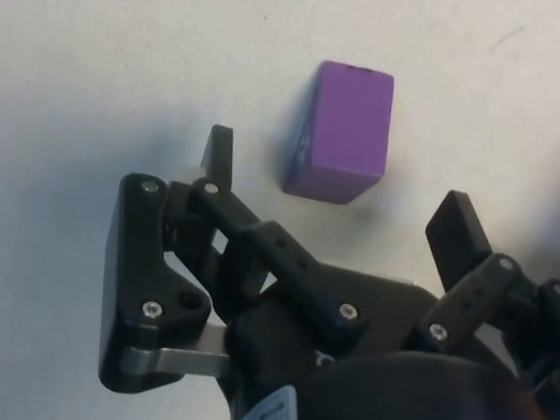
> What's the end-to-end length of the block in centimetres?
Around 5.7 cm.
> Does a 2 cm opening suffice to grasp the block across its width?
No.
